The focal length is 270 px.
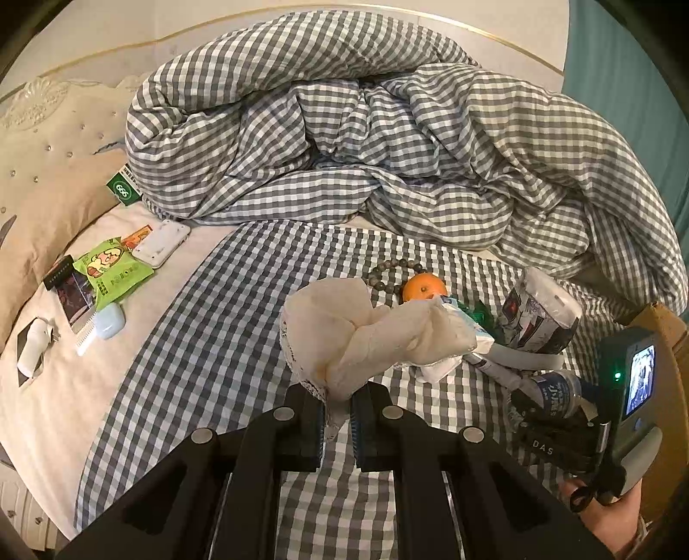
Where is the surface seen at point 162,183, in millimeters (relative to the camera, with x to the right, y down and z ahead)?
(-247, -160, 297)

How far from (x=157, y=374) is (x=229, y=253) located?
19.8cm

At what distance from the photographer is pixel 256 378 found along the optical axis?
249mm

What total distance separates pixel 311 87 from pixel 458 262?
0.352 meters

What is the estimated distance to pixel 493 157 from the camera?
0.993ft

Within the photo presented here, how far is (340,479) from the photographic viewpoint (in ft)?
0.627

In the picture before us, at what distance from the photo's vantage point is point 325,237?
0.409m

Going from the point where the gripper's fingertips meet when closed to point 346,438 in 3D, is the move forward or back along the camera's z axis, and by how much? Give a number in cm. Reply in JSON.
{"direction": "forward", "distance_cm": 8.4}

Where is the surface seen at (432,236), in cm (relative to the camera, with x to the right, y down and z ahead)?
(15.6, -9.4, 39.6)

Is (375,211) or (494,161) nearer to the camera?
(494,161)

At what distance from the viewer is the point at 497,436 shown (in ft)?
0.692

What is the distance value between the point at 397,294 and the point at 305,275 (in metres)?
0.124

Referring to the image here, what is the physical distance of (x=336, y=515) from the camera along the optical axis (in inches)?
6.39

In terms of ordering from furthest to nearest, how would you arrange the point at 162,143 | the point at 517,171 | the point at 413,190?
the point at 413,190 → the point at 517,171 → the point at 162,143

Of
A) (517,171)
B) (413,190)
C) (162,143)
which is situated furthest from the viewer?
(413,190)

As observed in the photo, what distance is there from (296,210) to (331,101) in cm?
18.7

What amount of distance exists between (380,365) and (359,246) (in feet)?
1.075

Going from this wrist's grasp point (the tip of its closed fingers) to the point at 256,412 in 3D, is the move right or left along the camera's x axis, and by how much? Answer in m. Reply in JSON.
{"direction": "left", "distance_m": 0.074}

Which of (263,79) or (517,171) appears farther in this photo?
(517,171)

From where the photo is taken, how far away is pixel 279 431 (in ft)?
0.230

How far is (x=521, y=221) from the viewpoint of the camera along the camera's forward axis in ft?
1.206

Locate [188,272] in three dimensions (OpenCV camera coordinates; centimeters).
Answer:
(-21.6, -3.4, 35.0)

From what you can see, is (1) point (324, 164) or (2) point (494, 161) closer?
(2) point (494, 161)

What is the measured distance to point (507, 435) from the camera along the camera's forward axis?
211mm

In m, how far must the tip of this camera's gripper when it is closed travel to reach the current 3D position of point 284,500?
0.144

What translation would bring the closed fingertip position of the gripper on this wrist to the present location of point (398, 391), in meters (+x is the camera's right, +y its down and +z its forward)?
(0.063, 0.061, 0.117)

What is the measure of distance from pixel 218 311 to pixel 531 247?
502 millimetres
